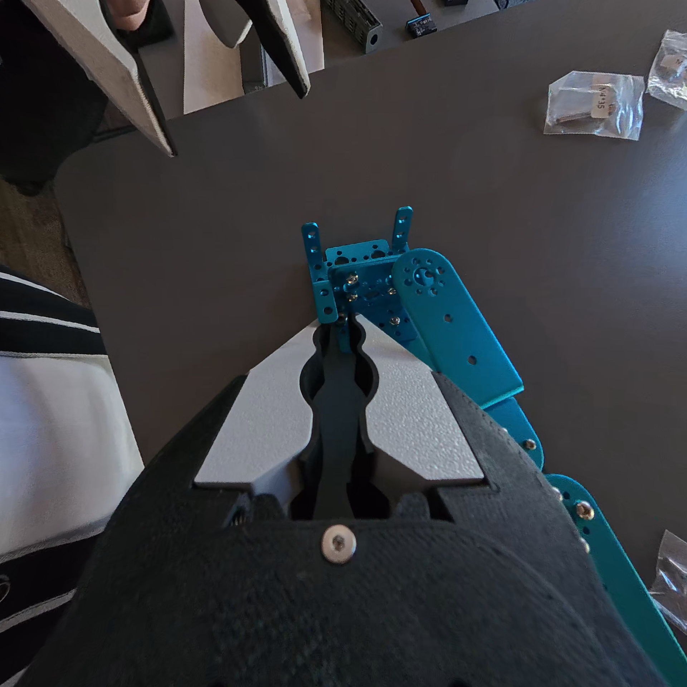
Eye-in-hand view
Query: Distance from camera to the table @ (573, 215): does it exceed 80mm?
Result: Yes
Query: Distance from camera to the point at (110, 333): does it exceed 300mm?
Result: No
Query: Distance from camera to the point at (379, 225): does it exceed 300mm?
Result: No
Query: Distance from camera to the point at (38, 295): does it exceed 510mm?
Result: No
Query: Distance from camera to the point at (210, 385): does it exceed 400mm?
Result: No
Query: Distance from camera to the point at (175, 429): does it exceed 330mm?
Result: No
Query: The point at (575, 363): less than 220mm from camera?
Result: Yes
